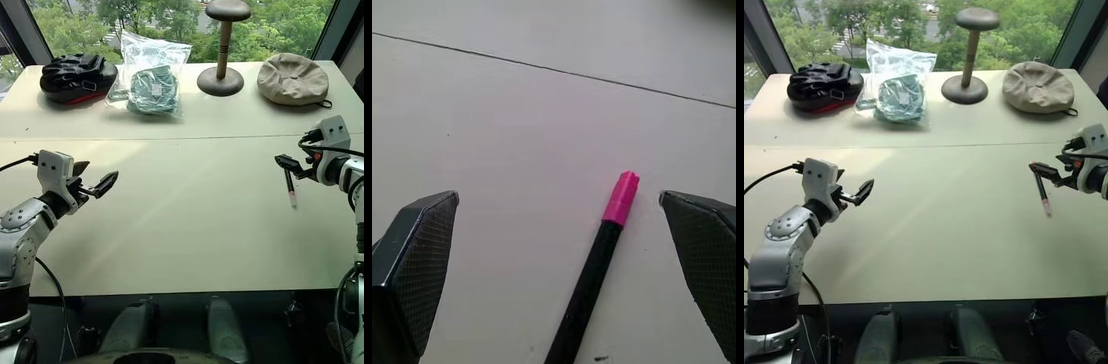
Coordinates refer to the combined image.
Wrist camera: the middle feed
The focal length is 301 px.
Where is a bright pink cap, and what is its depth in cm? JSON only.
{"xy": [623, 196], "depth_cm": 16.6}
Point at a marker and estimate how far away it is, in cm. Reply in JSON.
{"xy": [586, 281], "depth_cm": 14.5}
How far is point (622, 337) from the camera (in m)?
0.134
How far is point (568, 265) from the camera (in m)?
0.154
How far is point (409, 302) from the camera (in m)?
0.063
